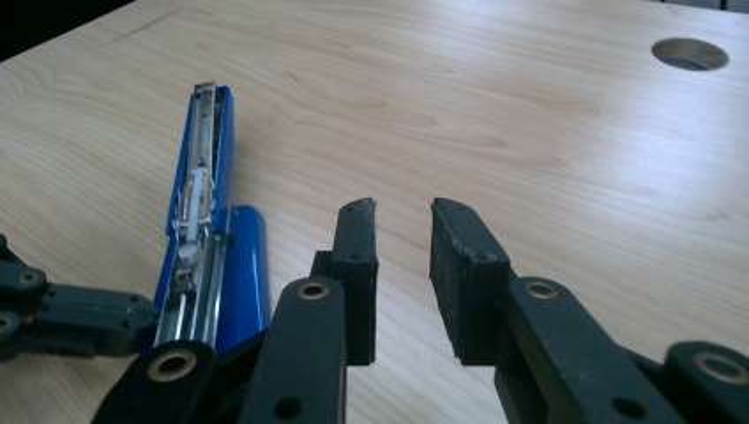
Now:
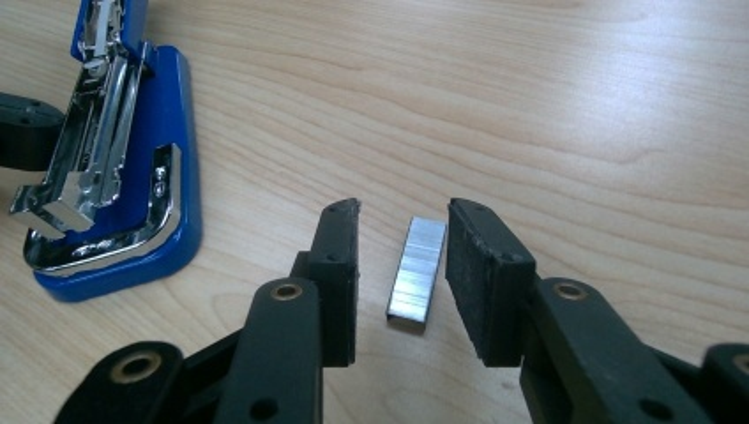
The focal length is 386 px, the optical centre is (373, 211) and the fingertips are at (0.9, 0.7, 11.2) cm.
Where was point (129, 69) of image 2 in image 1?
[215, 242]
